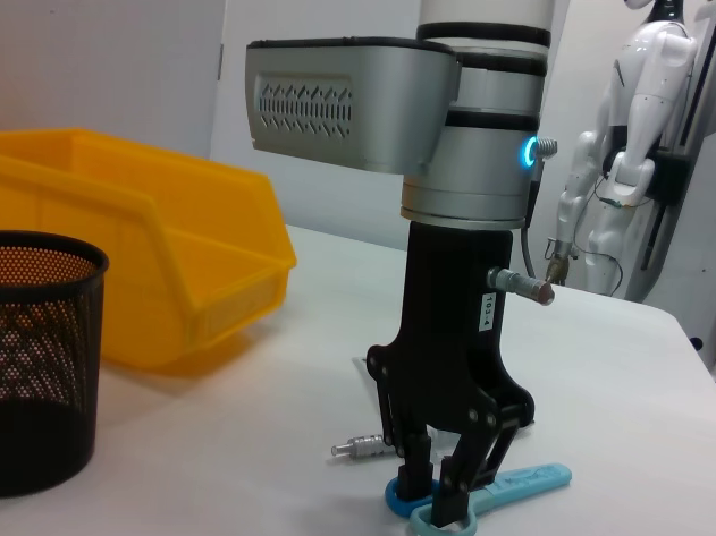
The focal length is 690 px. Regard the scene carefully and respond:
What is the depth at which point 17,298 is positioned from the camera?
288 mm

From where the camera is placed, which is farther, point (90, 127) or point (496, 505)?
point (90, 127)

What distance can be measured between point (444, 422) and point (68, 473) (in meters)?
0.183

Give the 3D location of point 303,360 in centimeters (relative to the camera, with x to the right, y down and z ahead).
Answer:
(-4.0, 6.9, 50.7)

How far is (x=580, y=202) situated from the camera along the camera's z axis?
89.96 inches

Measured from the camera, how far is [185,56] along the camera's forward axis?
0.791 m

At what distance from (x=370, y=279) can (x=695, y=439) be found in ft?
1.101

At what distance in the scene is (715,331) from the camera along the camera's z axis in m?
1.941

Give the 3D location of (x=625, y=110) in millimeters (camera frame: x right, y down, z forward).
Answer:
(736, -435, 1930)

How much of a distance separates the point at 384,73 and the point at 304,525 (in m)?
0.218

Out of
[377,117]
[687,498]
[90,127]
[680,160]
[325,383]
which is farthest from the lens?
[680,160]

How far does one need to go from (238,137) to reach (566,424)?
57.9cm

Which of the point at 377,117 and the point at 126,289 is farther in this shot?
the point at 126,289

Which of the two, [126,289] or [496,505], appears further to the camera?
[126,289]

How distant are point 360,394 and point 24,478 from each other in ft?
0.714

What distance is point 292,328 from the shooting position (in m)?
0.564

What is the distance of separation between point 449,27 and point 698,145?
5.944 feet

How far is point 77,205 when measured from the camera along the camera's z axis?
423 millimetres

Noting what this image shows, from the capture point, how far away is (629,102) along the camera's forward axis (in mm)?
1896

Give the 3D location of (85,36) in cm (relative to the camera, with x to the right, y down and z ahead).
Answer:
(-23.9, -20.4, 61.2)

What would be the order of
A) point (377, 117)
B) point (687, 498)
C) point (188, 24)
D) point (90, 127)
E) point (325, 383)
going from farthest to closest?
point (188, 24) → point (90, 127) → point (325, 383) → point (687, 498) → point (377, 117)

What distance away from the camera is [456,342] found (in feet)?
0.961

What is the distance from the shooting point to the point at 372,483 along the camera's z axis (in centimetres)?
37.7
